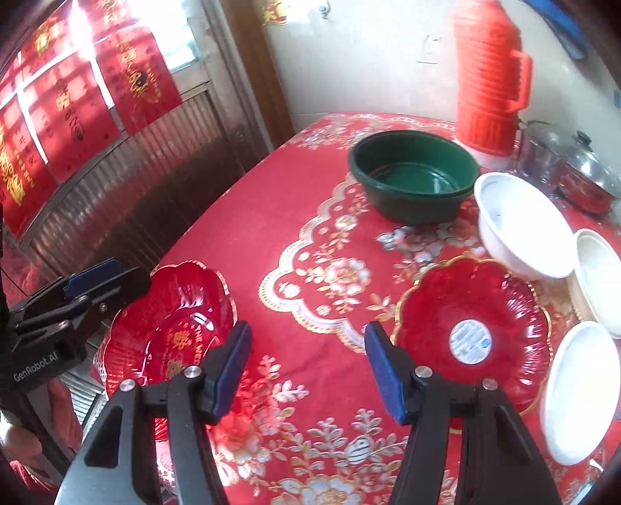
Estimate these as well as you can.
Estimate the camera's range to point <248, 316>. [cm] 25
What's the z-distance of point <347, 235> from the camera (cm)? 28
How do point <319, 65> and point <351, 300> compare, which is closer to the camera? point <351, 300>
